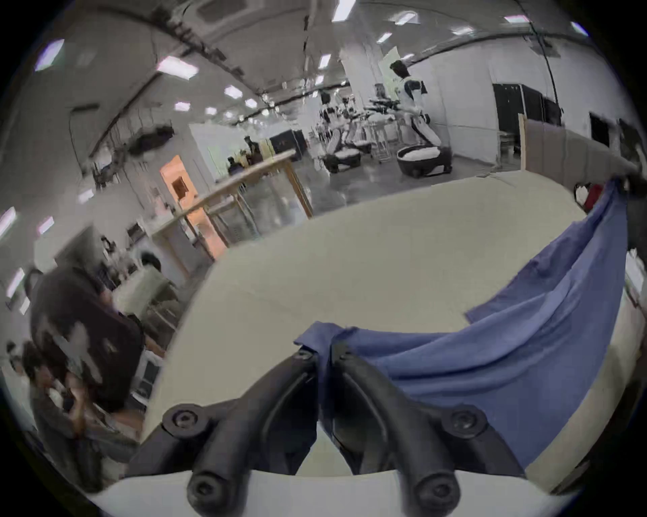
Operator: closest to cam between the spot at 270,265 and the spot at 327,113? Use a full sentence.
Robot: Of the spot at 327,113 and the spot at 270,265, the one nearer the lens is the spot at 270,265.
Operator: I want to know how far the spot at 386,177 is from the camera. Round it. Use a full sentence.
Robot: Along the camera's viewing axis, the spot at 386,177 is 8 ft out.
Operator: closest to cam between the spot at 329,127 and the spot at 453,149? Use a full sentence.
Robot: Out of the spot at 329,127 and the spot at 453,149, closest to the camera is the spot at 453,149.
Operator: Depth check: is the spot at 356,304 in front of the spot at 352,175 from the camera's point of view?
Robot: yes
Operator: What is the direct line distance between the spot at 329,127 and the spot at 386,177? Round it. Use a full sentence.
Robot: The estimated distance from the spot at 386,177 to the spot at 329,127 is 5 ft.
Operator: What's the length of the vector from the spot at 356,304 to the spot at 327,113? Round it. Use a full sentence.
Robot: Taking depth into account, the spot at 356,304 and the spot at 327,113 are 11 ft apart.
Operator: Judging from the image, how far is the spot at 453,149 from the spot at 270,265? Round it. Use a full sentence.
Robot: The Euclidean distance from the spot at 453,149 to the spot at 270,265 measures 11 ft.
